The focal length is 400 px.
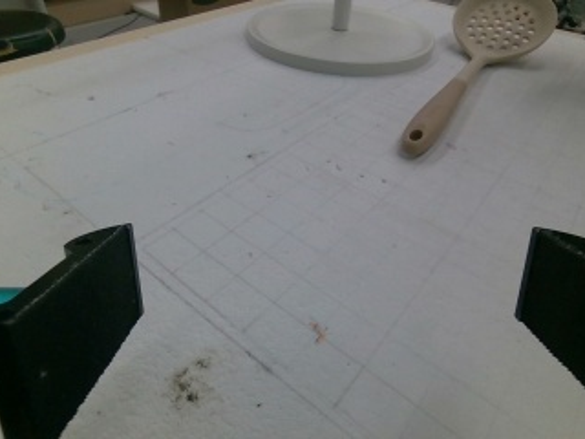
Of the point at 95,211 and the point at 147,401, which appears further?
the point at 95,211

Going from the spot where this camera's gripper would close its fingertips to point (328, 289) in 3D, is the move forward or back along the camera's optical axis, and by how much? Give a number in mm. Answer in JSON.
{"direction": "forward", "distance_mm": 76}

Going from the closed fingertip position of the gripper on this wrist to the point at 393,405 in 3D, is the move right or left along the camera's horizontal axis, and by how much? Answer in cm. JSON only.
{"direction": "right", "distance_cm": 3.0}

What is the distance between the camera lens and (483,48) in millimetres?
438

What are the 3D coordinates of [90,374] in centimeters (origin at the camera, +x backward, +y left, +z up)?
(-7.3, 3.8, -2.9)

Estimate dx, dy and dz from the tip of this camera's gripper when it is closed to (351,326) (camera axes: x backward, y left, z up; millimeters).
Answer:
(-61, -17, -39)

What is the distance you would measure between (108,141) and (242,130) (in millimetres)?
95

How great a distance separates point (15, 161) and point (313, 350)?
227mm

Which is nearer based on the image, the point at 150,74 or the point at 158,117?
the point at 158,117

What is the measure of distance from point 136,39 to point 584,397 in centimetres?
47.8

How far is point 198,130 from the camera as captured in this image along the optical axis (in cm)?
29.8

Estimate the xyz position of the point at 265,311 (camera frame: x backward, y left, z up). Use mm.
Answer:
(-177, 12, -41)

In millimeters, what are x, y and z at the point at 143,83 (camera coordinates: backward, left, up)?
(-353, 133, 122)

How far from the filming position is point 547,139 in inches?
12.64

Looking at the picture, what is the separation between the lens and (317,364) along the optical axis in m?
0.159

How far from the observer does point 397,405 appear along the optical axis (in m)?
0.149

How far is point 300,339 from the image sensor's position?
6.62 inches

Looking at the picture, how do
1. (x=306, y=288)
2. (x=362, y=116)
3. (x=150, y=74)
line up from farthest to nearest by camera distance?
(x=150, y=74) > (x=362, y=116) > (x=306, y=288)

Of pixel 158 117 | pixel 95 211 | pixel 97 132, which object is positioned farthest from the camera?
pixel 158 117

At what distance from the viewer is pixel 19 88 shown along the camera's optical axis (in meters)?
0.333

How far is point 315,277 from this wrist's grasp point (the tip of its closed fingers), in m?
0.084

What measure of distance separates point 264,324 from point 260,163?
12.9 centimetres

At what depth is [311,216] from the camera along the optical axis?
23.1 centimetres

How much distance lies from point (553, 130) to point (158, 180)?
32.0 centimetres

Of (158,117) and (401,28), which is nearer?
(158,117)

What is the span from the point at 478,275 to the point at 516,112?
0.224m

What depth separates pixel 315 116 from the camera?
327 mm
